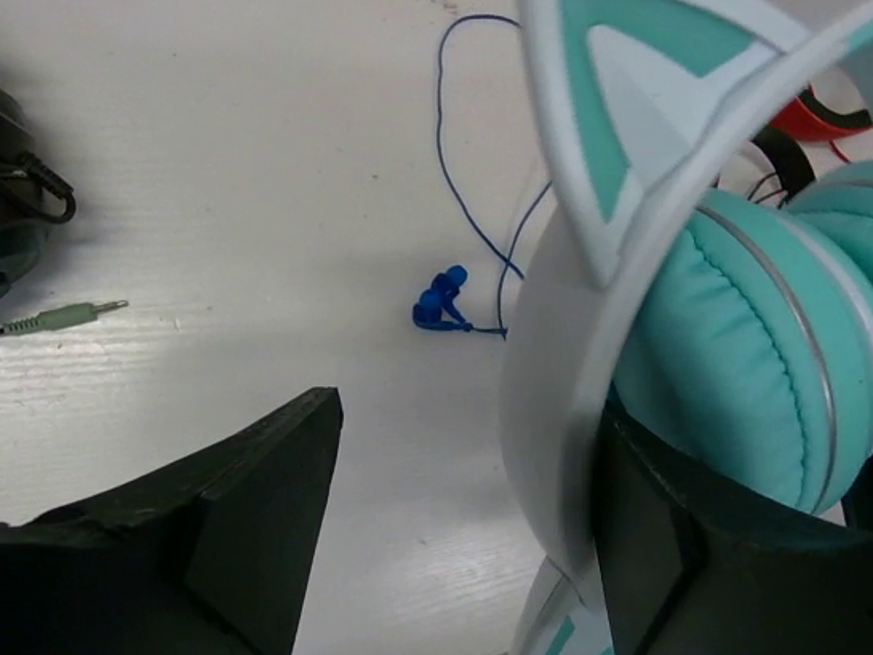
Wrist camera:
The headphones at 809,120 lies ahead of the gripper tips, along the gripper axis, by 33.3cm.
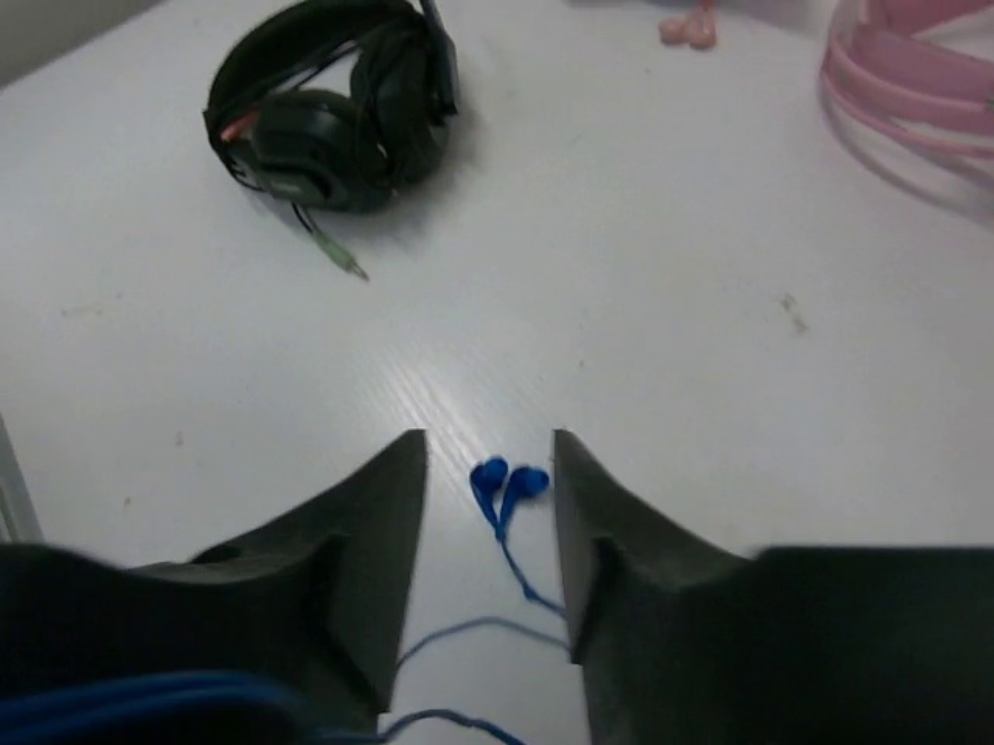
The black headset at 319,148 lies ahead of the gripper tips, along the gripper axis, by 21.9cm.
